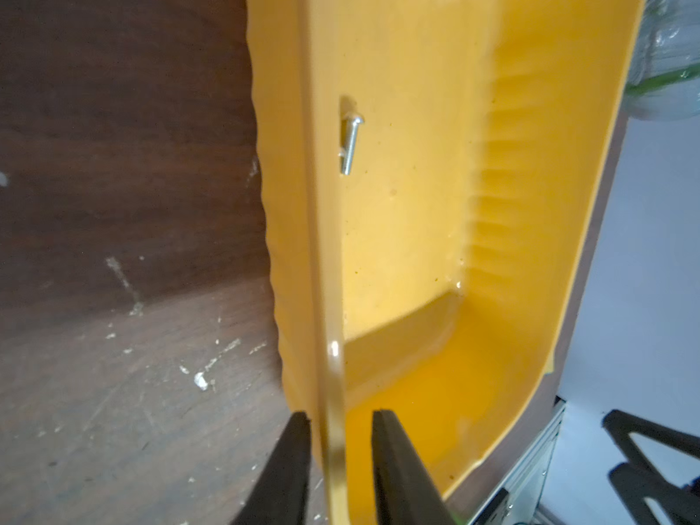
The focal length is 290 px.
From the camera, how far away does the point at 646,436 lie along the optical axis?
0.633 feet

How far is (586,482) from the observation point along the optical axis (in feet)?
1.86

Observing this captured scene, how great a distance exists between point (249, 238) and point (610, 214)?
50.7cm

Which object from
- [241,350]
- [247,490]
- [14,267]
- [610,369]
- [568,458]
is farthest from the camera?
[568,458]

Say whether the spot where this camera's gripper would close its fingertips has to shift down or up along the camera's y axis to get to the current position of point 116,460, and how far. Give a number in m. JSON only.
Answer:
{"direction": "down", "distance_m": 0.021}

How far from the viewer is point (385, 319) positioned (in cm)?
17.4

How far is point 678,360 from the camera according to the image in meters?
0.42

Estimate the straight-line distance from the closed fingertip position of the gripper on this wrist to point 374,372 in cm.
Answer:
7.7

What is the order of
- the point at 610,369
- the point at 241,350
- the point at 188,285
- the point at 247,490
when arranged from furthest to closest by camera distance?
the point at 610,369 → the point at 247,490 → the point at 241,350 → the point at 188,285

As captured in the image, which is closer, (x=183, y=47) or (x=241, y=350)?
(x=183, y=47)

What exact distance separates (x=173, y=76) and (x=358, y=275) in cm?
10.6

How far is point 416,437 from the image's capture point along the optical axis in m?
0.15

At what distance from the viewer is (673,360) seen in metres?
0.43

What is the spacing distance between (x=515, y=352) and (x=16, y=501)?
232mm

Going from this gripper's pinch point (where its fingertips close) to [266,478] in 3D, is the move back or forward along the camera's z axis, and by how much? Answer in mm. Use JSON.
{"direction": "back", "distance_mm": 30}

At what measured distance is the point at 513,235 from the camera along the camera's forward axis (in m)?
0.18

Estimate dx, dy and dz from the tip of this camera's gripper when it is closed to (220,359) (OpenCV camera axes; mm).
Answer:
(-51, -11, 28)

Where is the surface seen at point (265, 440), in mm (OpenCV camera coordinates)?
(-44, 86, 151)

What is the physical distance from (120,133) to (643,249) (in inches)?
22.32

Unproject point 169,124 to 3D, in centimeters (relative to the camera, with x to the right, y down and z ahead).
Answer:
(-5.9, -4.2, 9.3)

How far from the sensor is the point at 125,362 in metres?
0.10

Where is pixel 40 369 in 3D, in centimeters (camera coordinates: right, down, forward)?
(-9.7, 3.2, 8.8)

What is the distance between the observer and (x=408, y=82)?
139mm

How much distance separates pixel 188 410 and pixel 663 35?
1.394 feet

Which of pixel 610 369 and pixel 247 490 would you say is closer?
pixel 247 490

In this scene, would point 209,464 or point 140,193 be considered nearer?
point 140,193

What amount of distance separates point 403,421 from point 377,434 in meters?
0.08
